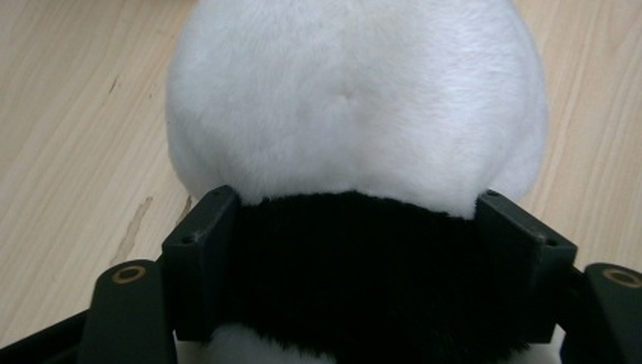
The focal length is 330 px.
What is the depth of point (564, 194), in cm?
17.9
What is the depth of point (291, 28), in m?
0.09
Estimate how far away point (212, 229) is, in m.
0.07
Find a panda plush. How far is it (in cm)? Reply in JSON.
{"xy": [358, 108], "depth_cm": 8.1}
